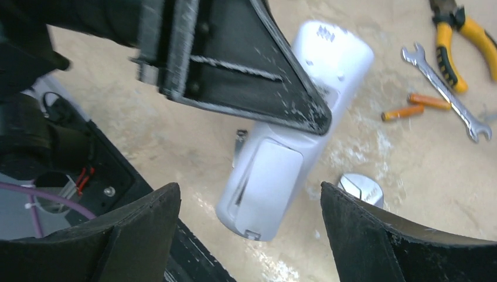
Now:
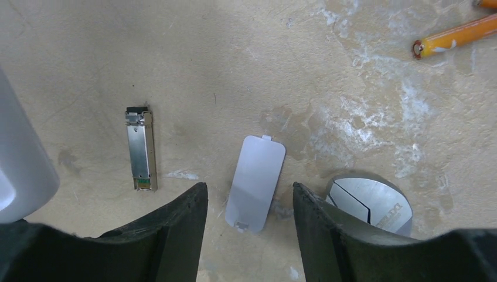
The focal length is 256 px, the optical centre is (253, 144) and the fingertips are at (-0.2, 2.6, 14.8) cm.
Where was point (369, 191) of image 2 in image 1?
[361, 180]
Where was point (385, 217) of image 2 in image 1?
[369, 195]
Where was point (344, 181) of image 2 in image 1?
[348, 175]
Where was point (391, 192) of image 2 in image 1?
[373, 182]
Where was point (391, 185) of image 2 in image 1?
[373, 180]
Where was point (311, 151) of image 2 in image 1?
[331, 161]
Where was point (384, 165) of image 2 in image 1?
[369, 172]
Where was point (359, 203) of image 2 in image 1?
[355, 186]
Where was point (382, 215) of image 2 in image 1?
[367, 193]
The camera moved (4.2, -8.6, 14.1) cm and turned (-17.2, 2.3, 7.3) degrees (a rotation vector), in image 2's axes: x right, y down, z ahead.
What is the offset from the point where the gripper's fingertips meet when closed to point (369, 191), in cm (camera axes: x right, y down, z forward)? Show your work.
Match in image 1: (361, 180)
Lens distortion: small
Corrected for the turn = (361, 180) rotated by (17.2, -2.3, -7.3) degrees = (349, 89)
Shift in y = 89 - 191 = -102 px
Pixels from centre = 89 - 144 = -55 px
Depth = (focal length * move down - pixels from centre * move ahead) / shift = (256 * (-8.6) - (-55) * 14.1) / (-102) = (-2201.6 - (-775.5)) / (-102) = -1426.1 / (-102) = 14.0 cm
Right of the camera = (x - centre x) * depth / focal length = (369 - 253) * 14.0 / 256 = 6.3 cm
Down from the camera = (y - centre y) * depth / focal length = (191 - 144) * 14.0 / 256 = 2.6 cm
From the fingertips = (right, down, depth) - fingertips = (6.3, 2.6, 14.0) - (-0.2, 2.6, 14.8) = (6.5, 0.0, -0.8) cm
Between the fingers? no
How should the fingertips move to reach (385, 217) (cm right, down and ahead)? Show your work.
Match in image 1: (369, 195)
Lens distortion: small
Corrected for the turn = (369, 195) rotated by (17.2, -2.3, -7.3) degrees = (357, 103)
Shift in y = 103 - 217 = -114 px
Pixels from centre = 103 - 144 = -41 px
Depth = (focal length * move down - pixels from centre * move ahead) / shift = (256 * (-8.6) - (-41) * 14.1) / (-114) = (-2201.6 - (-578.1)) / (-114) = -1623.5 / (-114) = 14.2 cm
Right of the camera ~ 7.5 cm
Down from the camera ~ 4.1 cm
From the fingertips = (right, down, depth) - fingertips = (7.5, 4.1, 14.2) - (-0.2, 2.6, 14.8) = (7.7, 1.5, -0.6) cm
Between the fingers? no
